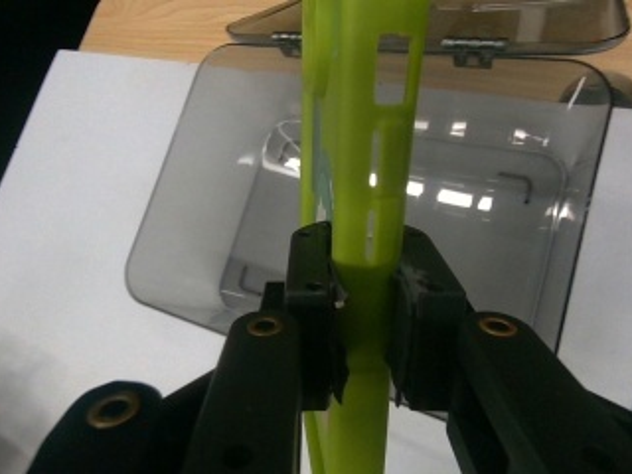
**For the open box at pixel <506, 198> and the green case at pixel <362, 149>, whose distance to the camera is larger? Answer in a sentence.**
That would be the open box.

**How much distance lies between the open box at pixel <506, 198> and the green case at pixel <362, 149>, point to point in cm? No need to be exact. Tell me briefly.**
Roughly 24 cm.

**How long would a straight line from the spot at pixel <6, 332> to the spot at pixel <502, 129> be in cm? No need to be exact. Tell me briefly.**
~48 cm

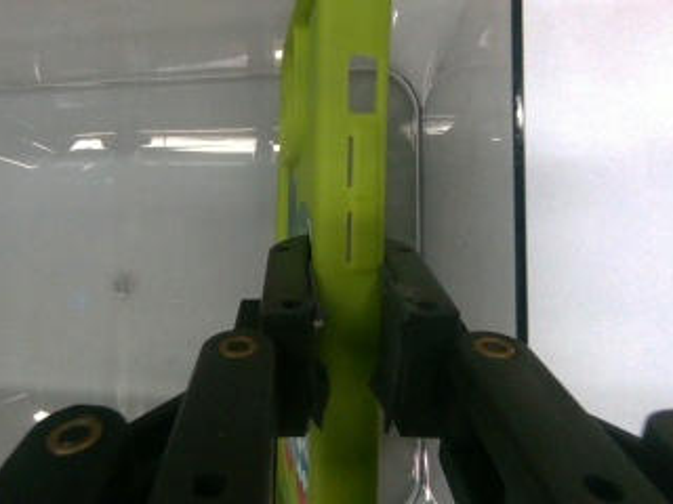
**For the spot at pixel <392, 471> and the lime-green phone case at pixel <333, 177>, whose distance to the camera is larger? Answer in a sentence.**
That would be the spot at pixel <392, 471>.

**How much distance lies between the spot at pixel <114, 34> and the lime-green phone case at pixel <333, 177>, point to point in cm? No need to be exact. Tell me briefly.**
Roughly 15 cm.

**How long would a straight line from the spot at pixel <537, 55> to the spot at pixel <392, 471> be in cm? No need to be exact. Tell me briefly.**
~16 cm

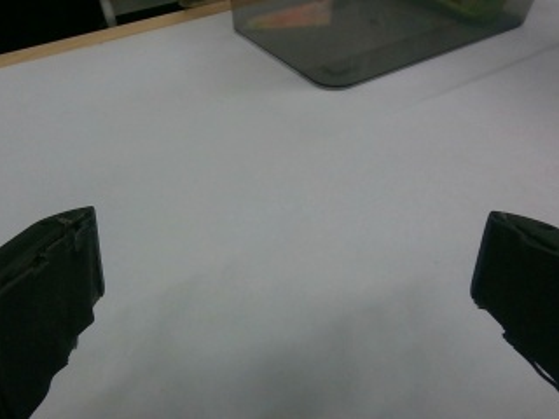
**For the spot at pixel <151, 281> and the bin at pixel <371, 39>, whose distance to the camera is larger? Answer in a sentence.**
That would be the bin at pixel <371, 39>.

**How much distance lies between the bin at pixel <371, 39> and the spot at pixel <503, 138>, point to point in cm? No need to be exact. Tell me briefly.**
Roughly 11 cm.

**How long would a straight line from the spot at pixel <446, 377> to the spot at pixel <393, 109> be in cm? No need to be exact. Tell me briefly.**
~18 cm

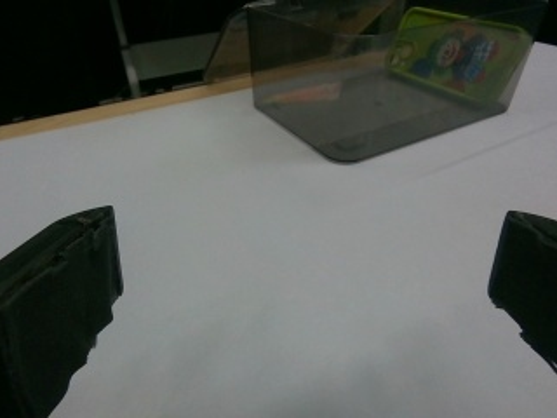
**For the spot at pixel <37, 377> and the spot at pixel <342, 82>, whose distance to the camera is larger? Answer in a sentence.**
That would be the spot at pixel <342, 82>.

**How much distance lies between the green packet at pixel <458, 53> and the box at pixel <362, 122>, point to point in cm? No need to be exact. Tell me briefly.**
Roughly 10 cm.

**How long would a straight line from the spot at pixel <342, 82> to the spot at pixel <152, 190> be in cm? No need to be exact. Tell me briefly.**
~16 cm

